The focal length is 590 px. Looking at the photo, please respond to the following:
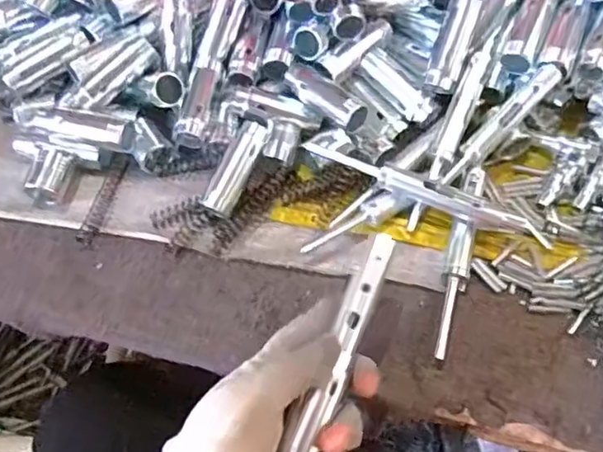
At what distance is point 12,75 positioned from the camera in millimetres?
457

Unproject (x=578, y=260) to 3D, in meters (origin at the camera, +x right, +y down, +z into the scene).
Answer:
(0.191, 0.024, 0.404)

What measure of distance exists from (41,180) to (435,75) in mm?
300

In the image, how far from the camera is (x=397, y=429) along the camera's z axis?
2.910 feet

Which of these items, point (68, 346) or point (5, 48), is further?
point (68, 346)

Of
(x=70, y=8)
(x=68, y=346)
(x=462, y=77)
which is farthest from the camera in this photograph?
(x=68, y=346)

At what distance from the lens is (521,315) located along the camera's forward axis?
1.296 feet

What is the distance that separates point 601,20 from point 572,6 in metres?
0.025

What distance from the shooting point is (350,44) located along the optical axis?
465 mm

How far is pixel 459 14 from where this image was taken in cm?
43.3

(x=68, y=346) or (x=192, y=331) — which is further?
(x=68, y=346)

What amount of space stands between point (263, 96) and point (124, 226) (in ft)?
0.463

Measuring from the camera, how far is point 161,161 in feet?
1.510

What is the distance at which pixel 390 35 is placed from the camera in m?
0.476

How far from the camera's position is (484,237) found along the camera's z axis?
0.415m

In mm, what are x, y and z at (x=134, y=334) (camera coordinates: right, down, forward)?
(-114, 74, 409)

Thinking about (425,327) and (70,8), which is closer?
(425,327)

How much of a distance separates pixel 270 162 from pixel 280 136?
0.070ft

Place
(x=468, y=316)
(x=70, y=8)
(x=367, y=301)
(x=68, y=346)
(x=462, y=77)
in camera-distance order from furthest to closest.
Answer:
1. (x=68, y=346)
2. (x=70, y=8)
3. (x=462, y=77)
4. (x=468, y=316)
5. (x=367, y=301)

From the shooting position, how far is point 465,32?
16.99 inches

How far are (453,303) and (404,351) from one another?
0.151 feet

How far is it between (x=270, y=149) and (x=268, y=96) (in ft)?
0.142

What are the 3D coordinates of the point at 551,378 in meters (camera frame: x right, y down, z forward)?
(0.159, 0.097, 0.372)
